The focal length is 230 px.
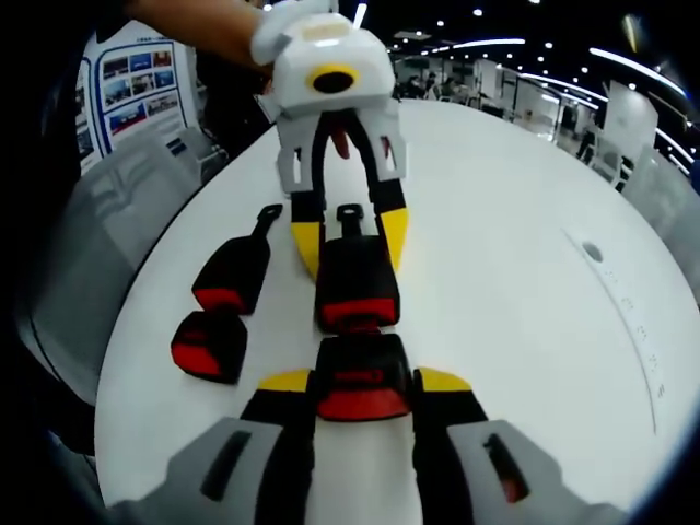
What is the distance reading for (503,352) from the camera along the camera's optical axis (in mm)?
126

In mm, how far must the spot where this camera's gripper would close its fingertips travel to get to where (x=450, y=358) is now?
55

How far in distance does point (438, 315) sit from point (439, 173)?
24.9 cm

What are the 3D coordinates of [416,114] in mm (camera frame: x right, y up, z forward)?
(226, 594, 734)

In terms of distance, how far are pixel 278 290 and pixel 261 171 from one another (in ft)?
0.987

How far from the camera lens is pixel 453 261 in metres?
0.187

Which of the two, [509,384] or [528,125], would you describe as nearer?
[509,384]

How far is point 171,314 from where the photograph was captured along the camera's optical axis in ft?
0.535

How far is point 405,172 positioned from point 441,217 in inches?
3.94

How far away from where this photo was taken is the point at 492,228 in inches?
8.57

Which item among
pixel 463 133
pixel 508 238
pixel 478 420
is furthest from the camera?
pixel 463 133

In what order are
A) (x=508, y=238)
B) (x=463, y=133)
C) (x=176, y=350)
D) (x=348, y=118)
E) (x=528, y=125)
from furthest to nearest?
(x=528, y=125)
(x=463, y=133)
(x=508, y=238)
(x=348, y=118)
(x=176, y=350)

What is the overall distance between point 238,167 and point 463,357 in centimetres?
51.0

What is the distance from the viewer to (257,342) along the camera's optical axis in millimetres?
146

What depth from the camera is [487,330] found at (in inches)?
5.51

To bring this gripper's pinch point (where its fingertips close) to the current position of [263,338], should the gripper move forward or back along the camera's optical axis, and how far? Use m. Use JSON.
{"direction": "forward", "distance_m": 0.023}

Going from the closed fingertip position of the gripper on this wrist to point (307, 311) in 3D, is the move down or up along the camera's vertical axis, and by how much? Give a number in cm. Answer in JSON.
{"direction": "up", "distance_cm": 3.0}

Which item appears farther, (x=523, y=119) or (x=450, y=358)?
(x=523, y=119)

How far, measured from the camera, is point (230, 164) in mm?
449

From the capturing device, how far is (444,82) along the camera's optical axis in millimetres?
3854

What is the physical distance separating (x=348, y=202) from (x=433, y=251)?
119 mm

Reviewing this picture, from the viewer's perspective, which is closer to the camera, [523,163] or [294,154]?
[294,154]

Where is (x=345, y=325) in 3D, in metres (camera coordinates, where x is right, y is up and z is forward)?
(-0.008, -0.035, 0.134)

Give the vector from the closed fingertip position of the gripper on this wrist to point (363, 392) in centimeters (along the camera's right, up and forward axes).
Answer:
(-0.1, 0.4, -2.9)

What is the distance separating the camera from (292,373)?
3.72 inches

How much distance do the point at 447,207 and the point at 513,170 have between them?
24.7 cm

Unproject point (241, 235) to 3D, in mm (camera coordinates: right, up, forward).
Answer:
(-132, 35, 236)
